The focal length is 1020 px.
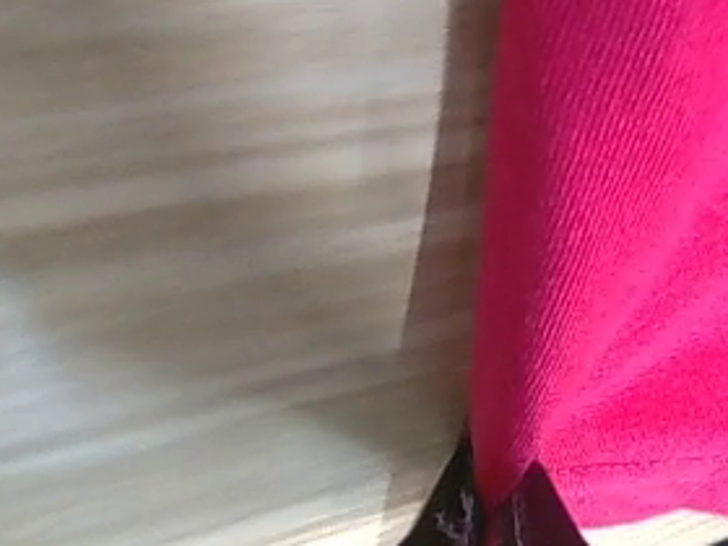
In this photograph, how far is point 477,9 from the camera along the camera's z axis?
88 millimetres

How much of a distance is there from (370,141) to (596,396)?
5.8 cm

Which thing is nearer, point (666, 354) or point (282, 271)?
point (282, 271)

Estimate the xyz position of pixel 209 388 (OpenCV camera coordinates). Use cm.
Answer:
(-1.6, 1.2, 11.1)

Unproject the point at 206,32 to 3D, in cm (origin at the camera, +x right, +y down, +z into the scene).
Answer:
(-1.1, -1.8, 8.1)

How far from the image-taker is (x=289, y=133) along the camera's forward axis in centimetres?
9.0

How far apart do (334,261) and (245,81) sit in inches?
0.96

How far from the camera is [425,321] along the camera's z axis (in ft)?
0.38

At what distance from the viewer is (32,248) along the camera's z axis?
89 millimetres

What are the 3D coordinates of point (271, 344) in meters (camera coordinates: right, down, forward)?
(-0.009, 0.008, 0.109)

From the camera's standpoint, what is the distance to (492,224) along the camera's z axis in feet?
0.35

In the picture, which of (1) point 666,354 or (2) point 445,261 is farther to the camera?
(1) point 666,354

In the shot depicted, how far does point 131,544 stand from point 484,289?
53mm

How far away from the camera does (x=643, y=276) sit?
118 millimetres

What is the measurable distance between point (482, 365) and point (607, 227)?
2.4 cm

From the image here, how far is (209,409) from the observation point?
0.11m

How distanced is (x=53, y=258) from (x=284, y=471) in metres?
0.05

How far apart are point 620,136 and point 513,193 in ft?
0.04

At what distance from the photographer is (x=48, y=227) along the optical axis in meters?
0.09

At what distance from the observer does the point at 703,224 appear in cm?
12.0
